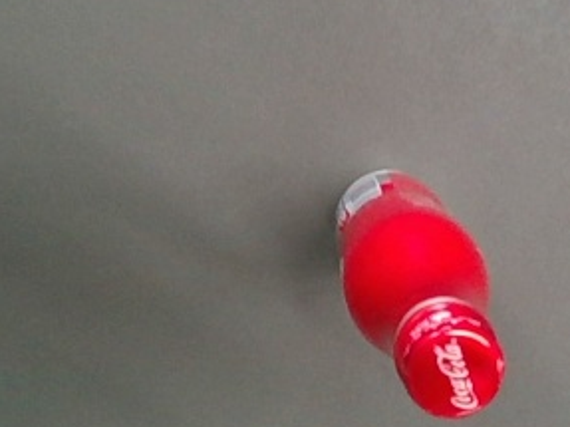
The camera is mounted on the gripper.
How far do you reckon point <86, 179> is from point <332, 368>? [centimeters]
14.4 cm
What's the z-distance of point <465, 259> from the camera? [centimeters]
23.5 cm
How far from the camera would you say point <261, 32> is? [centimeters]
34.5 cm
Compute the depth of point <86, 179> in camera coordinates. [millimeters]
360 mm
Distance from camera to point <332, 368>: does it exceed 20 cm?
Yes
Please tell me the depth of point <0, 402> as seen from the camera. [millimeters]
382 mm
